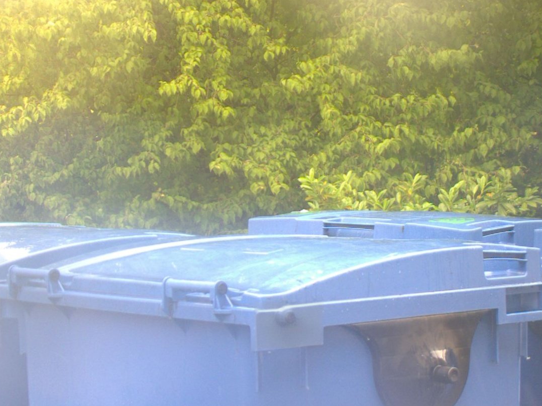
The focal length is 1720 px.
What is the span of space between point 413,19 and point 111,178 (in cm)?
248

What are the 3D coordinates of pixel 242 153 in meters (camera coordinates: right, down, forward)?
(-0.16, -0.28, 9.80)

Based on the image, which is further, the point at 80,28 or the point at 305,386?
the point at 80,28

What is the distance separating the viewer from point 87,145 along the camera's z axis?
11100 mm

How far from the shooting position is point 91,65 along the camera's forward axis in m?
10.6

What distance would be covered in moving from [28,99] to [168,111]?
52.4 inches

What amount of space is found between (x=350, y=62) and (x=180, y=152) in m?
1.35

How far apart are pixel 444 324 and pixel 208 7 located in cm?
595

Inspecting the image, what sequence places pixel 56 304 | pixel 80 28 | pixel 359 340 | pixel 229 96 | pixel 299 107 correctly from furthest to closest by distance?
pixel 229 96 → pixel 299 107 → pixel 80 28 → pixel 56 304 → pixel 359 340

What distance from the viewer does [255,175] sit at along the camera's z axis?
9.47 metres

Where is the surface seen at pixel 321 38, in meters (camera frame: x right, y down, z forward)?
(0.31, -0.99, 10.47)

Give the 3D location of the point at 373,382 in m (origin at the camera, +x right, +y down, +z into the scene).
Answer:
(0.24, 0.42, 4.07)

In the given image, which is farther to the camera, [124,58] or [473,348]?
[124,58]

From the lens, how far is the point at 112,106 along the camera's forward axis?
34.3ft

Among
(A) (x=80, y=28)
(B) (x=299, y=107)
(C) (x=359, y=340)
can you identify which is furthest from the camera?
(B) (x=299, y=107)

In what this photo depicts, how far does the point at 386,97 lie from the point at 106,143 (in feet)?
8.50

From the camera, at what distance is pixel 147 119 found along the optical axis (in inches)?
402

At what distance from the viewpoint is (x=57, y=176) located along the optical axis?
10903mm

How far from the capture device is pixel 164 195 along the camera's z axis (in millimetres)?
11355

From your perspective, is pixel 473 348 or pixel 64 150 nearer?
pixel 473 348

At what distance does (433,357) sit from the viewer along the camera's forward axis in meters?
4.20

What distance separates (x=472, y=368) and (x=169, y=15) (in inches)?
261

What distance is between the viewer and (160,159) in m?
10.1
